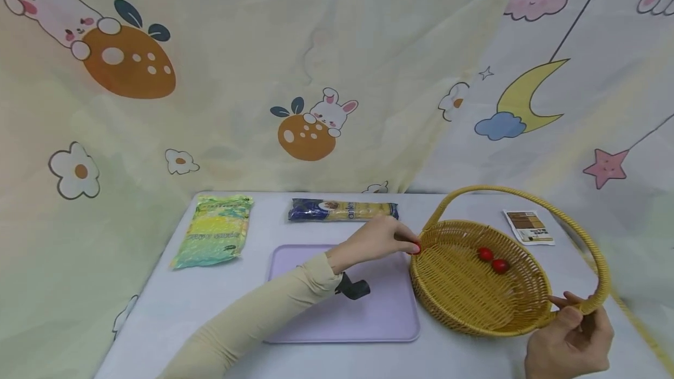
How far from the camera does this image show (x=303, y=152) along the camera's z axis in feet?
1.952

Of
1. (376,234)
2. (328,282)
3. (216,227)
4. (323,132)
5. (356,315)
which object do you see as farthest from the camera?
(216,227)

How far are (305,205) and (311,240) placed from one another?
0.341 feet

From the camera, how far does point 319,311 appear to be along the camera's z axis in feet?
1.574

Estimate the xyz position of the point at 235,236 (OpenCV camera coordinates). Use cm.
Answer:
(-23.7, 12.1, 58.8)

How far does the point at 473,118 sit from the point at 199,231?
685mm

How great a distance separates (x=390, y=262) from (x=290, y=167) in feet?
1.156

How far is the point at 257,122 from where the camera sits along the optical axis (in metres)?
0.542

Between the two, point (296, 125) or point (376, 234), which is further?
point (296, 125)

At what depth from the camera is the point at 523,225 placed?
65.3 cm

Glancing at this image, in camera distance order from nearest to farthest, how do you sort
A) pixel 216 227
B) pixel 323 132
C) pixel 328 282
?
1. pixel 328 282
2. pixel 323 132
3. pixel 216 227

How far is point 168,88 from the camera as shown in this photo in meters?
0.466

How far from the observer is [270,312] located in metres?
0.359

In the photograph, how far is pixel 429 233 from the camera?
0.590 m

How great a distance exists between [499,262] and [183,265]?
68.2 cm

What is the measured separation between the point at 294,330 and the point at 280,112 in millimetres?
470

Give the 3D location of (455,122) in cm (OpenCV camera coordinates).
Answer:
(26.6, -16.7, 57.0)

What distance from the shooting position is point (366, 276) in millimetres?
539

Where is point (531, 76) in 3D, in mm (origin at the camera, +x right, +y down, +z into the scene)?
(377, -243, 489)

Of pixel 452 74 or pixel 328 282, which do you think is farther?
pixel 452 74

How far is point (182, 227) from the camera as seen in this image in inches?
24.34

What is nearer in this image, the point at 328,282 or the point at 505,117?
the point at 328,282

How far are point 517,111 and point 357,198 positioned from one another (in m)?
0.427
